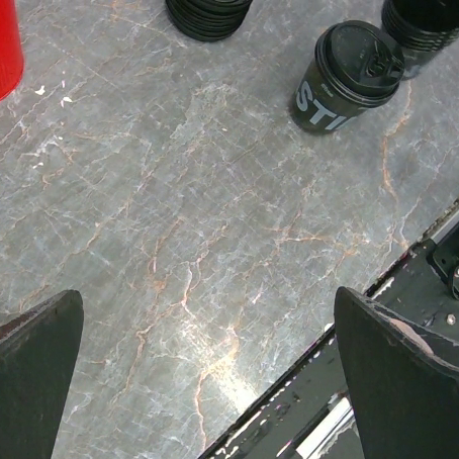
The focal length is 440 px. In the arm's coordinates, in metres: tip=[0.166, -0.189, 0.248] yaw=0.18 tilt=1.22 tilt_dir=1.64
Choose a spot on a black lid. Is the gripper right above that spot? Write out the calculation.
Black lid: at (364, 53)
Going straight down, the gripper lands at: (129, 353)
Gap right in the image: about 0.192 m
Gap up in the image: about 0.267 m
Image right, in the arm's axes = (cos(yaw), sin(yaw)) = (cos(0.18), sin(0.18)) = (0.984, 0.179)
Image up, in the arm's axes = (-sin(yaw), cos(yaw)) = (-0.179, 0.984)
Move = gap right * image right + gap up * image up = 0.192 * (0.984, 0.179) + 0.267 * (-0.179, 0.984) = (0.141, 0.297) m
Goal = tip + move = (0.166, -0.189) + (0.141, 0.297) = (0.307, 0.108) m
Length of the move = sqrt(0.141^2 + 0.297^2) = 0.329 m
Lined up (within 0.02 m)? 0.329 >= 0.02, so no
